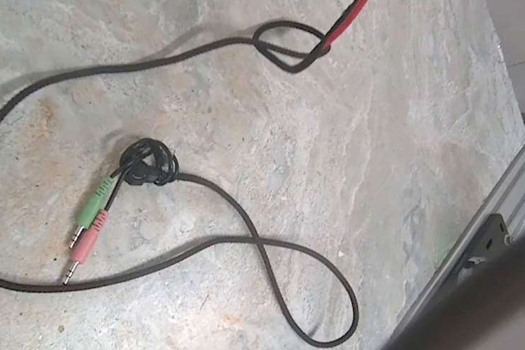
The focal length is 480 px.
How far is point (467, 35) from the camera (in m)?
0.57
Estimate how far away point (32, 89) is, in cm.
28.1
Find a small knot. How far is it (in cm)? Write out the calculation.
Location: (149, 162)
Endpoints: (119, 161), (177, 161)
Size in pixels = 177 - 119 = 58 px
Actual size: about 4.0 cm
Distance = focal length * actual size / size in pixels = 480 * 4.0 / 58 = 33.1 cm
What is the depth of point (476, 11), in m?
0.59
